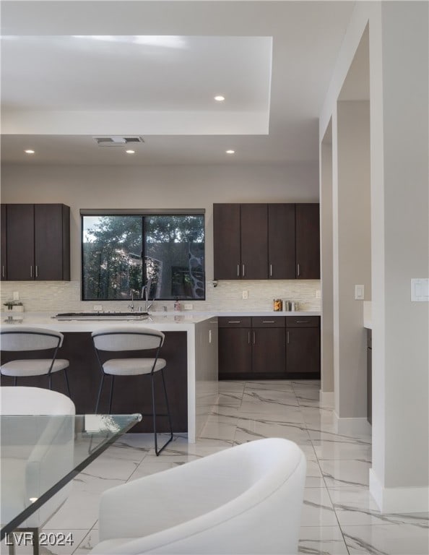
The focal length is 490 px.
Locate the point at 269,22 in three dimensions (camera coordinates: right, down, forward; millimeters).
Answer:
(366, -1713, 3277)

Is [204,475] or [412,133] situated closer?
[204,475]

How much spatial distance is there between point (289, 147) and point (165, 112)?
1.62 m

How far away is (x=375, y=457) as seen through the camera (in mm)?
2744

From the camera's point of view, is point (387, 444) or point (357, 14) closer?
point (387, 444)

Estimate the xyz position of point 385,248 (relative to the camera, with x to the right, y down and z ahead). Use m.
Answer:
(0.90, -0.15, 2.57)

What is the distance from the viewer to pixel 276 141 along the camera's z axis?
5.84 meters

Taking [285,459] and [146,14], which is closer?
[285,459]

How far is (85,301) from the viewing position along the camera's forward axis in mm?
6980

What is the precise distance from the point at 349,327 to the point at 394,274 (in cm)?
155

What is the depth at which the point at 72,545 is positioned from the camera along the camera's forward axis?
2197 mm

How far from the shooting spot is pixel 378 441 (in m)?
2.70

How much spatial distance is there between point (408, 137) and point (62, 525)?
2.64 metres

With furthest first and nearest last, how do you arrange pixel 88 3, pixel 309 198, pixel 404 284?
pixel 309 198 > pixel 88 3 > pixel 404 284

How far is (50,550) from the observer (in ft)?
7.11

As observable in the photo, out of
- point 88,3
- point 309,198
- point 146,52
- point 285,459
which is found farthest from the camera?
point 309,198

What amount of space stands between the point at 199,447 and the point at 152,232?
159 inches

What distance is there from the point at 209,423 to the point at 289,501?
3.34 m

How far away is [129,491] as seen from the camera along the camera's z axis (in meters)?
1.31

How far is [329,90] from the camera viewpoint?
14.4 ft

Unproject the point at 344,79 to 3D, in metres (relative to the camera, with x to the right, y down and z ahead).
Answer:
(0.96, -1.46, 3.61)

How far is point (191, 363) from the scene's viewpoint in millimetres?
3729

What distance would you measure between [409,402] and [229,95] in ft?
12.0
